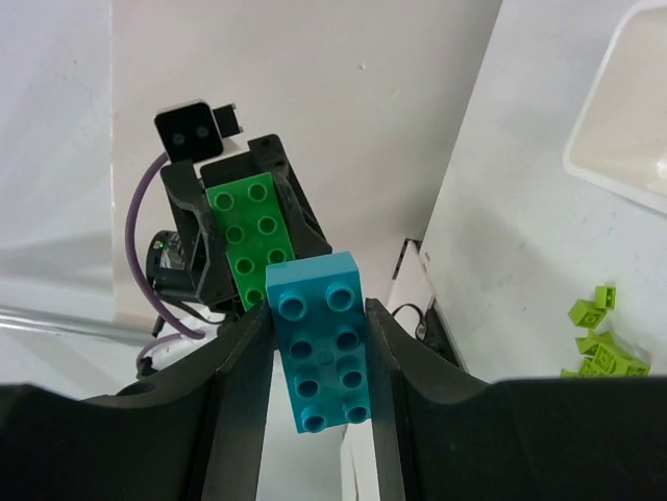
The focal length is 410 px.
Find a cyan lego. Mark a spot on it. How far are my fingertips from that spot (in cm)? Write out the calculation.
Where the fingertips would meet: at (320, 306), depth ≈ 14.9 cm
Cyan lego: at (316, 300), depth ≈ 13.8 cm
Ahead = object depth − fingertip depth = 13.8 − 14.9 = -1.1 cm
Right of the fingertips ≈ -0.1 cm
Down from the fingertips ≈ -0.4 cm
Total distance = √(ahead² + right² + down²) = √((-1.1)² + (-0.1)² + (-0.4)²) = 1.2 cm
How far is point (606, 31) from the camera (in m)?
0.337
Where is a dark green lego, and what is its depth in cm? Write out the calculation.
Position in the image: (244, 204)
Edge pixels: (227, 249), (287, 229)
Span in pixels = √((287 − 227)² + (249 − 229)²) = 63 px
Real span ≈ 3.1 cm
Depth = focal length × real span ÷ span in pixels = 410 × 3.1 ÷ 63 = 20.2 cm
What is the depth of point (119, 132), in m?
0.671
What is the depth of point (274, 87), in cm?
65.9
